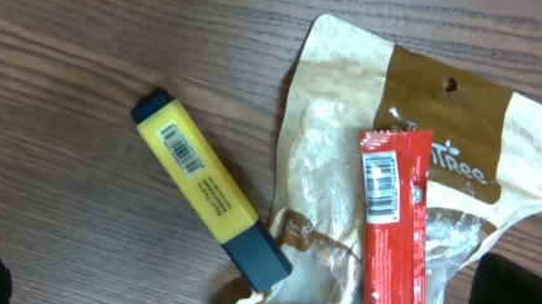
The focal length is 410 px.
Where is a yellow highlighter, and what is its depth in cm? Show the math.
Pixel: (170, 133)
Endpoints: (146, 98), (278, 281)
Span in the image = √((278 - 146)² + (281 - 98)²) = 226 px
Actual span ≈ 11.6 cm
Distance = focal length · actual span / span in the image = 410 · 11.6 / 226 = 21.0 cm
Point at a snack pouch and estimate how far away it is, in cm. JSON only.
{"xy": [368, 86], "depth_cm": 20.2}
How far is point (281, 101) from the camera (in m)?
0.218
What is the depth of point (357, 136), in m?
0.198
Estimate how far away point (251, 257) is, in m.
0.213
